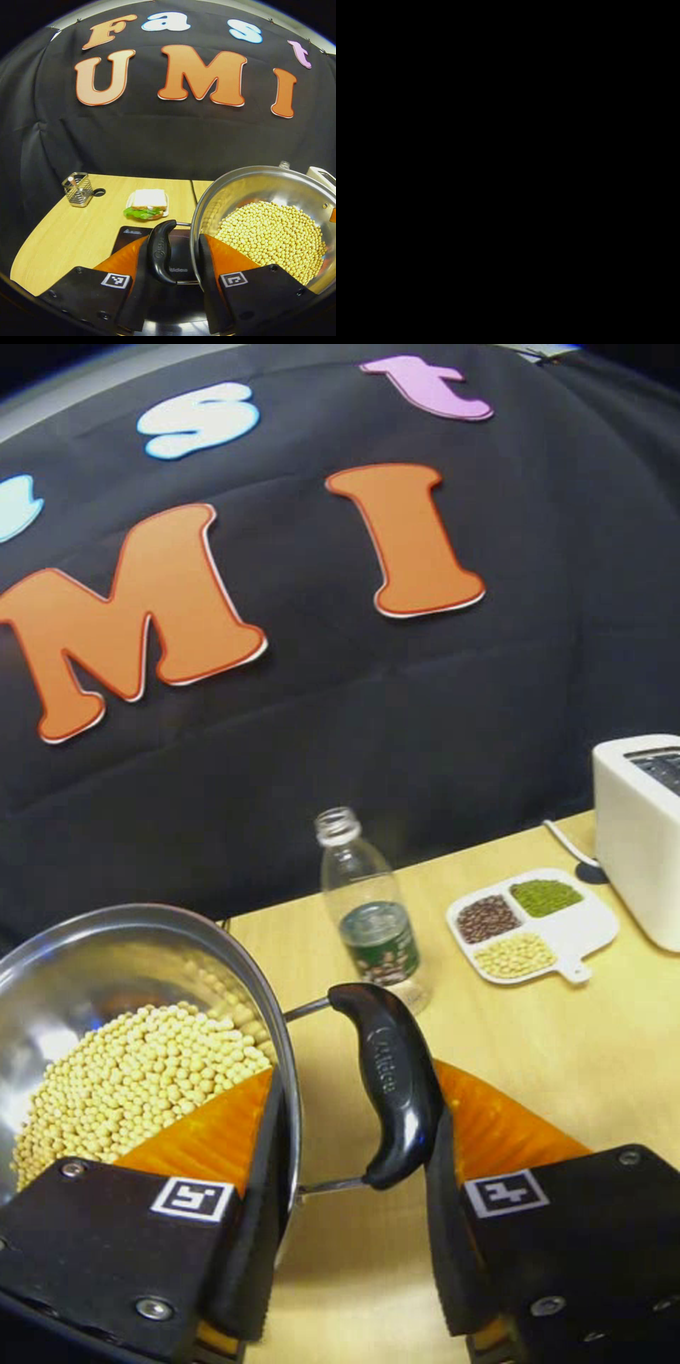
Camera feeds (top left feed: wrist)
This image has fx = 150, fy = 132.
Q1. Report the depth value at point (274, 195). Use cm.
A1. 19.0 cm

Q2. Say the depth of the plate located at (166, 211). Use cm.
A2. 44.2 cm

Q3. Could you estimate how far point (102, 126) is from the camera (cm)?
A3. 61.0 cm

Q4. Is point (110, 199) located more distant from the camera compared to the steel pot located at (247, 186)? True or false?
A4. True

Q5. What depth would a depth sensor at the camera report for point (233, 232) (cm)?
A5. 16.5 cm

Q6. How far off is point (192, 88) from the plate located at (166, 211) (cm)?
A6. 51.9 cm

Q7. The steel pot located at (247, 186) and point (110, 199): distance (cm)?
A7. 48.0 cm

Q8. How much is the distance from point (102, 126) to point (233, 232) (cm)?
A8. 66.5 cm

